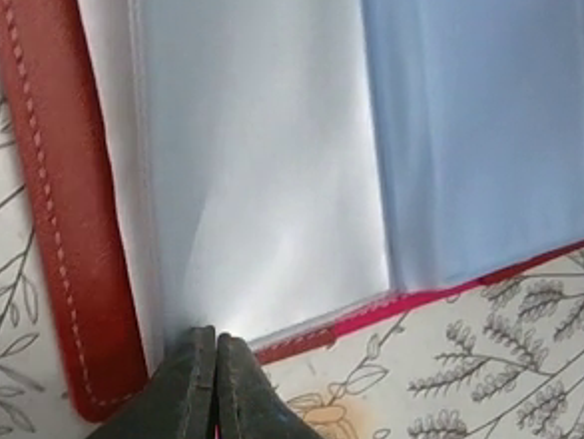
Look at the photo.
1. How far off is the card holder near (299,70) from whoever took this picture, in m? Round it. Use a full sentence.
Along the camera's viewing axis, the card holder near (299,70) is 0.16 meters out.
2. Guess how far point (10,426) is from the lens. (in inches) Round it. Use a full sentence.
Point (10,426) sits 5 inches from the camera.
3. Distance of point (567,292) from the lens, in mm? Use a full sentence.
The estimated depth of point (567,292) from the camera is 218 millimeters.
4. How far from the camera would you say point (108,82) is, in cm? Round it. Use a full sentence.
From the lens, point (108,82) is about 14 centimeters away.
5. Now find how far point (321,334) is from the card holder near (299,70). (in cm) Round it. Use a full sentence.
Between the card holder near (299,70) and point (321,334), the distance is 6 centimeters.
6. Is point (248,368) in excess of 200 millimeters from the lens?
no
